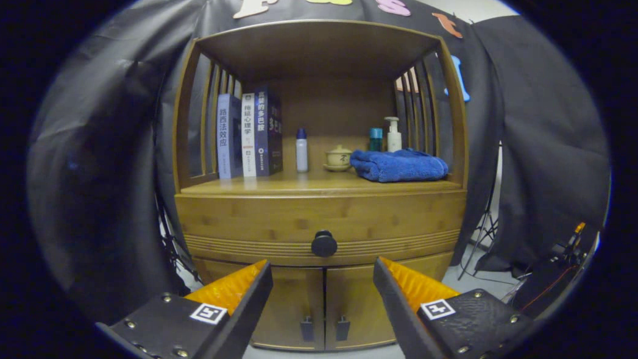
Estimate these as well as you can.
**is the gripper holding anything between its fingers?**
no, it's empty.

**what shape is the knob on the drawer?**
the drawer knob is round.

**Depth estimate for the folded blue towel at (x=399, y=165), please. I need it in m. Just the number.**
0.343

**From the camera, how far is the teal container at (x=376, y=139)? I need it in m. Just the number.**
0.571

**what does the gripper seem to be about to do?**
maybe pull open the cabinet drawer

